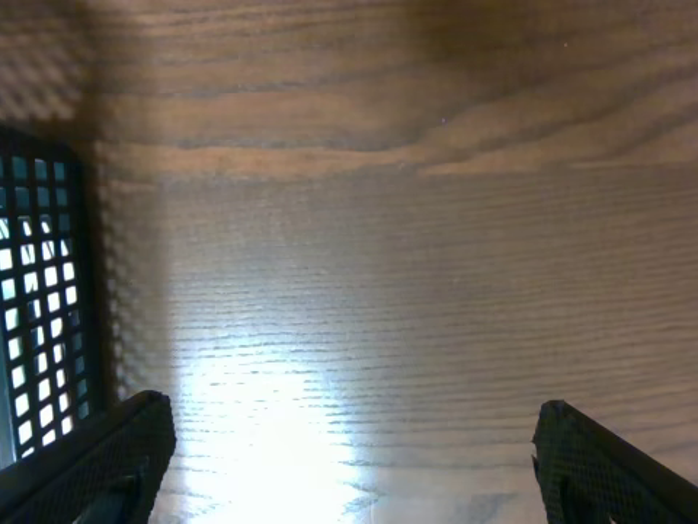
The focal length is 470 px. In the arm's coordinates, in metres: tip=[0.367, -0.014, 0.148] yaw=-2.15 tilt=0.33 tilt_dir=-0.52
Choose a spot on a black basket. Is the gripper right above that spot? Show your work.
Black basket: pixel (23, 172)
Where the gripper would land: (357, 296)
Error right in the image ≈ -0.139 m
Error up in the image ≈ 0.061 m
Image right, in the arm's axes = (cos(yaw), sin(yaw)) = (cos(-2.15), sin(-2.15)) = (-0.547, -0.837)
Image up, in the arm's axes = (-sin(yaw), cos(yaw)) = (0.837, -0.547)
Move = error right · image right + error up · image up = -0.139 · (-0.547, -0.837) + 0.061 · (0.837, -0.547) = (0.127, 0.083) m
Goal = tip + move = (0.367, -0.014) + (0.127, 0.083) = (0.494, 0.069) m
Length of the move = √(0.127² + 0.083²) = 0.152 m
Lined up (within 0.02 m)? 0.152 ≥ 0.02, so no
